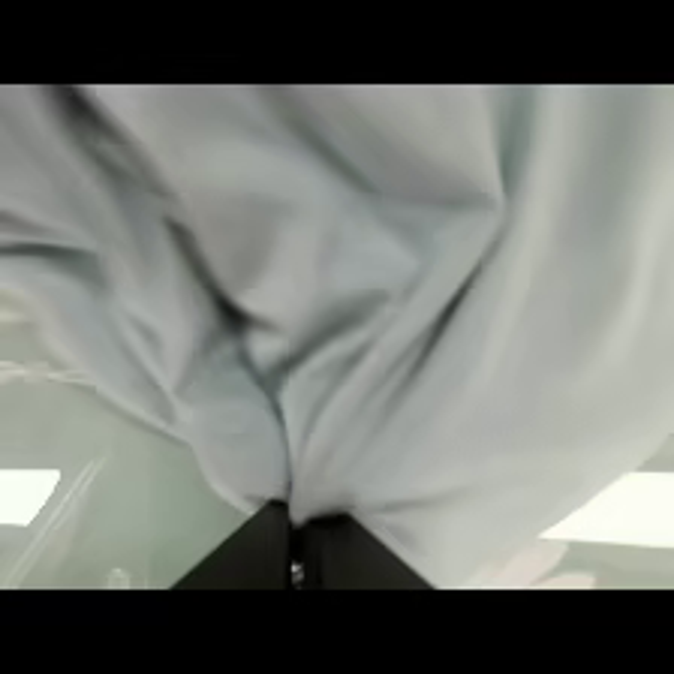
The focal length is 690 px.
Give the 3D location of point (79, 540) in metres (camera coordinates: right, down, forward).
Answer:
(-0.088, 0.068, 0.286)

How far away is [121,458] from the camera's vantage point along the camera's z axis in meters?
0.265

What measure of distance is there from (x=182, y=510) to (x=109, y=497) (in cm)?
2.9

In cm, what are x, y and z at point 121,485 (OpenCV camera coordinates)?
(-6.7, 4.3, 27.1)

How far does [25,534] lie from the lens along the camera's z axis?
287mm

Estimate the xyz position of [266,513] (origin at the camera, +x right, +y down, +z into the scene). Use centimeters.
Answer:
(-0.7, 3.4, 17.3)

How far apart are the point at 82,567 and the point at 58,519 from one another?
0.026 meters

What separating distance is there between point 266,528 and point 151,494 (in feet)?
0.392

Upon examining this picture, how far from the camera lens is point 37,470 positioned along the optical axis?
0.893 feet

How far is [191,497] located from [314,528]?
11.2 centimetres

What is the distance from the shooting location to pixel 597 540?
0.833 feet

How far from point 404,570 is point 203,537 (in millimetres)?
151

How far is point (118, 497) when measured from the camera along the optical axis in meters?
0.274

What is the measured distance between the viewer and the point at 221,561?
0.471 feet

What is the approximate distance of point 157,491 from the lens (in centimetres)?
27.0

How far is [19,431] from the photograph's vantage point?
0.264 m

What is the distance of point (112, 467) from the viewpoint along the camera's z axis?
10.54 inches

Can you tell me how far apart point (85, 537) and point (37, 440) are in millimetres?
47
